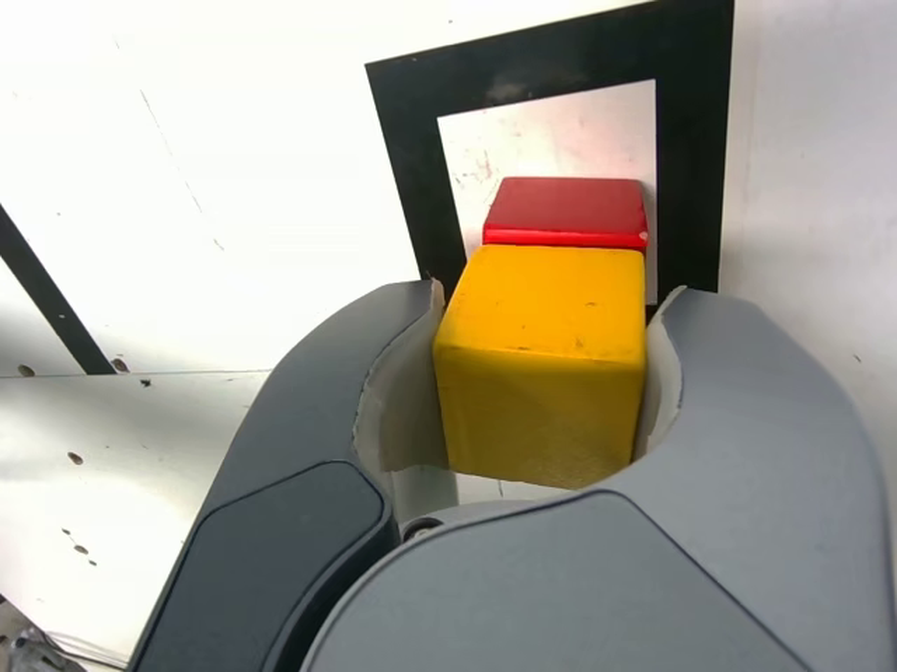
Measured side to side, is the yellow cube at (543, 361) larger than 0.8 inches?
Yes
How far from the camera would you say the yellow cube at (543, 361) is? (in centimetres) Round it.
Around 10 centimetres
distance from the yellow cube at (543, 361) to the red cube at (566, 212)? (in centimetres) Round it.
Around 6 centimetres
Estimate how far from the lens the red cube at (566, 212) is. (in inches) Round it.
Around 6 inches
